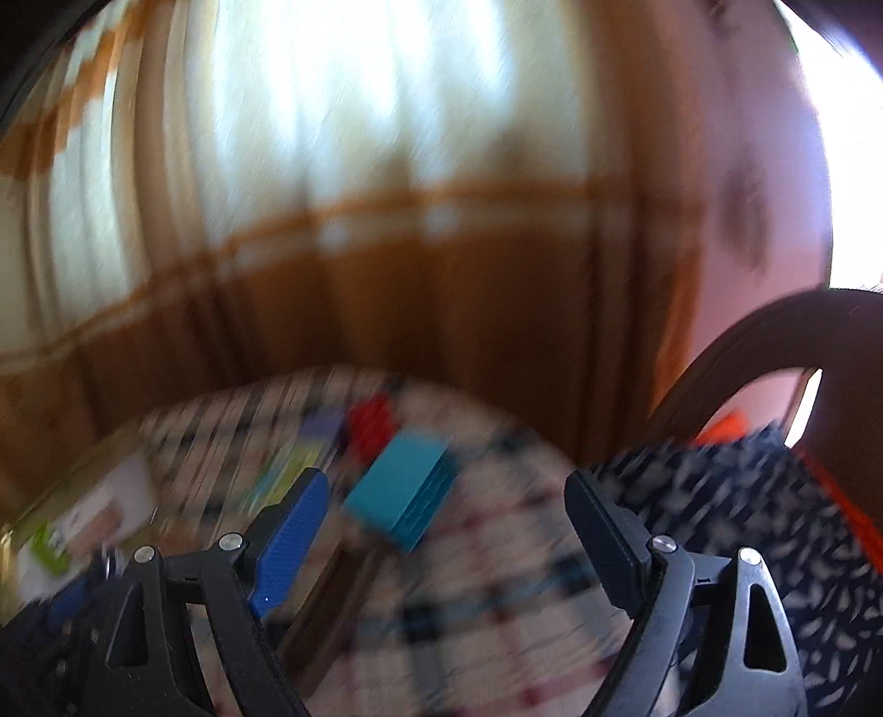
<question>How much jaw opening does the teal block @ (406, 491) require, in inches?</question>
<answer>2in</answer>
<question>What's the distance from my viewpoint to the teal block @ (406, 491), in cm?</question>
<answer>19cm</answer>
